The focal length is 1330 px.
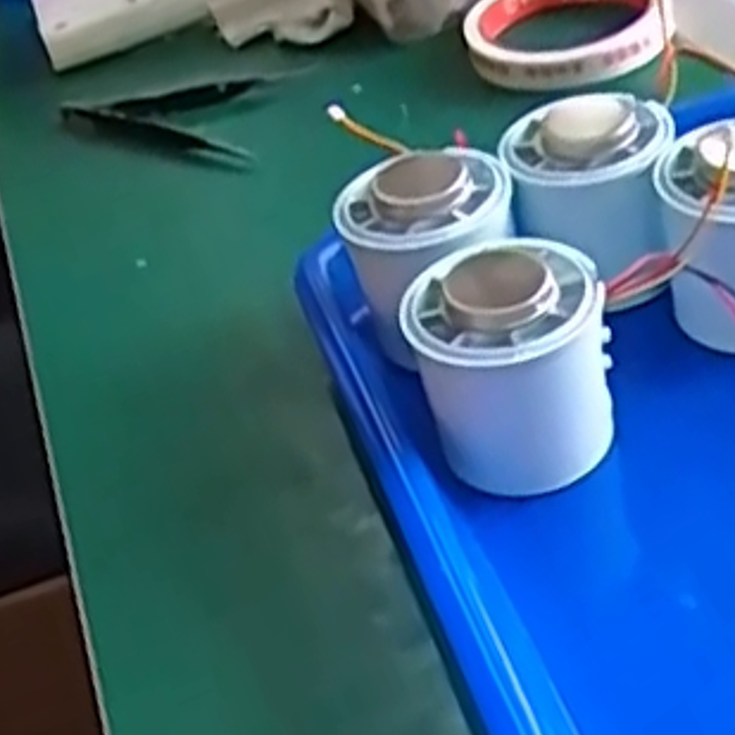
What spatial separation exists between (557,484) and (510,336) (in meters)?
0.051

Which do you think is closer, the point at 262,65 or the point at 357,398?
the point at 357,398

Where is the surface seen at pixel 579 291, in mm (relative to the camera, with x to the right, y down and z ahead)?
(58, -21, 357)

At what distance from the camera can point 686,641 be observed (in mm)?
319

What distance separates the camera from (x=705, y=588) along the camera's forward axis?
329 mm

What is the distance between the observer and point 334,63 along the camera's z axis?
2.081 ft

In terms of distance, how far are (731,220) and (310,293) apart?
142 millimetres

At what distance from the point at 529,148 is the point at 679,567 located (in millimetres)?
149

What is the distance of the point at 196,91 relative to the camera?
0.624m

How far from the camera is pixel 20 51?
731mm

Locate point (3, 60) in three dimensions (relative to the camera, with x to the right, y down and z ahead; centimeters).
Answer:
(-19.2, -16.3, 73.0)

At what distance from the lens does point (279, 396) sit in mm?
456

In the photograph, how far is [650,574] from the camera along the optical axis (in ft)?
1.111

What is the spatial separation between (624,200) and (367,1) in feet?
0.872

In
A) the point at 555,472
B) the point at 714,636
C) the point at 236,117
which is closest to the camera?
the point at 714,636

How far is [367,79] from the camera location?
0.625 metres

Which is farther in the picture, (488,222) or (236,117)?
(236,117)

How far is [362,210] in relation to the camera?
0.410m

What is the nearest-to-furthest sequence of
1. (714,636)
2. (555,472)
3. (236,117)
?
(714,636) → (555,472) → (236,117)

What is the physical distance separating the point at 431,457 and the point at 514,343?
2.11 inches

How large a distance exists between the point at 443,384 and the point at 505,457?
0.087ft

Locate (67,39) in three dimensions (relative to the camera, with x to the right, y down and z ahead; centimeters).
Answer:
(-14.6, -16.1, 67.1)
